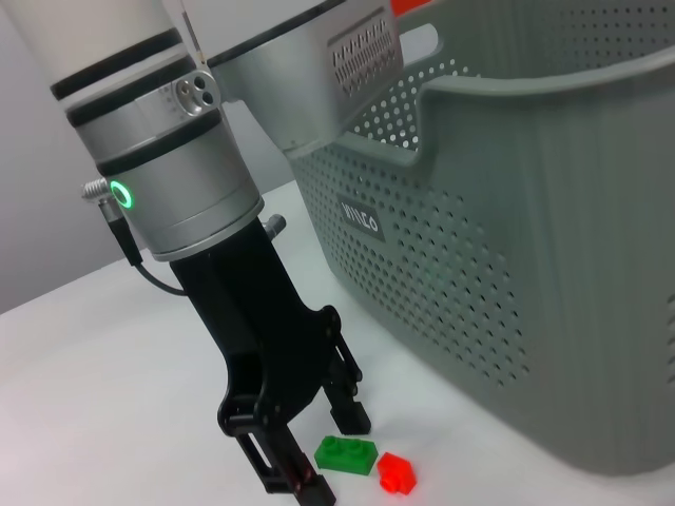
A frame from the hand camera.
[request] Guess how far the small green block seen at column 345, row 455 is from the lens.
(1) 209 mm (2) 349 mm (3) 75 mm (4) 125 mm
[reply] 2
[request] The red block seen at column 397, row 474 — depth?
(1) 944 mm (2) 189 mm (3) 552 mm (4) 323 mm
[reply] 4
[request] What is the true 3D distance from the black label seen at column 360, row 215 to the small green block seen at column 345, row 455?
(1) 135 mm (2) 75 mm
[reply] 1
[request] The small green block seen at column 345, row 455: how long?
(1) 66 mm (2) 35 mm (3) 124 mm (4) 233 mm
[reply] 2
